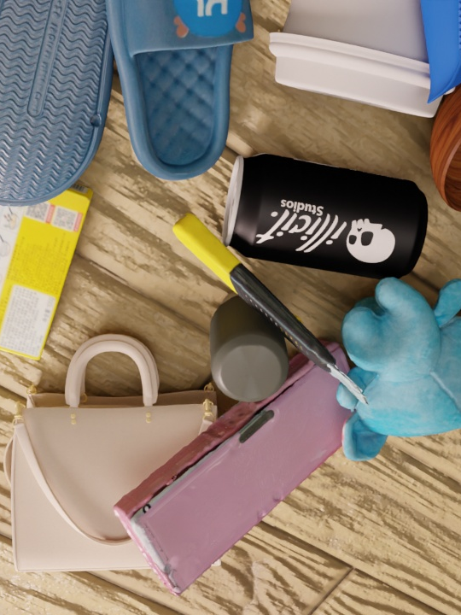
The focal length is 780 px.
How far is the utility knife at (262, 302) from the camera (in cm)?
58.1
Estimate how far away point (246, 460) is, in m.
0.628
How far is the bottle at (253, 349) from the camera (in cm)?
62.6
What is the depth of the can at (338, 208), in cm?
60.5
